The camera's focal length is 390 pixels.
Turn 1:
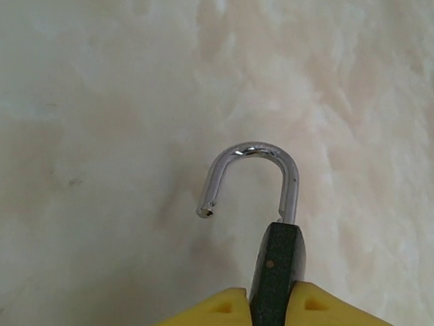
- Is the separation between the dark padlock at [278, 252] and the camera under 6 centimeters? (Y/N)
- N.
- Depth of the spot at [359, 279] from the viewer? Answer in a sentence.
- Seen from the camera, the spot at [359, 279] lies at a depth of 18.0 centimeters.
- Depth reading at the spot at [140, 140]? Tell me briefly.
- The spot at [140, 140] is at a depth of 12.8 centimeters.
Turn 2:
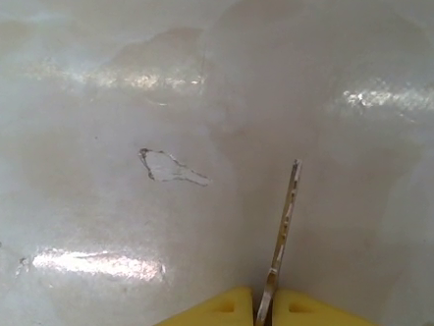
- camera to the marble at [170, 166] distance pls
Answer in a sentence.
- The marble at [170, 166] lies at roughly 8.9 centimeters from the camera.
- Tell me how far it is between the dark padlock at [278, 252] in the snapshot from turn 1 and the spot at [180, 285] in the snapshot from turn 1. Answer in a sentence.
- The segment joining the dark padlock at [278, 252] in the snapshot from turn 1 and the spot at [180, 285] in the snapshot from turn 1 has a length of 4.7 centimeters.
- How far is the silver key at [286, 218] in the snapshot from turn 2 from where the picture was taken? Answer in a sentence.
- The depth at the silver key at [286, 218] in the snapshot from turn 2 is 8.8 centimeters.
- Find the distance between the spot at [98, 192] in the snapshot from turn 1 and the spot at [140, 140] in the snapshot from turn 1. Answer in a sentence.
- The spot at [140, 140] in the snapshot from turn 1 lies at a distance from the spot at [98, 192] in the snapshot from turn 1 of about 2.2 centimeters.
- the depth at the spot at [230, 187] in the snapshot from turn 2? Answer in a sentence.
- The z-distance from the camera to the spot at [230, 187] in the snapshot from turn 2 is 8.8 centimeters.
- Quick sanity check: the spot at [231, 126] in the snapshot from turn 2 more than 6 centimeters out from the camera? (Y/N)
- Y.
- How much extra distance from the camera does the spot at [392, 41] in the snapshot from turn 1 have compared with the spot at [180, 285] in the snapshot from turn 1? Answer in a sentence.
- Along the optical axis, the spot at [392, 41] in the snapshot from turn 1 lies beyond the spot at [180, 285] in the snapshot from turn 1 by 12.4 centimeters.
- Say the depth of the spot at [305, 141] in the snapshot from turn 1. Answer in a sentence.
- The range from the camera to the spot at [305, 141] in the snapshot from turn 1 is 17.6 centimeters.
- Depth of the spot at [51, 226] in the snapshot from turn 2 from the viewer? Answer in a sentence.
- Measured from the camera, the spot at [51, 226] in the snapshot from turn 2 is 9.7 centimeters away.
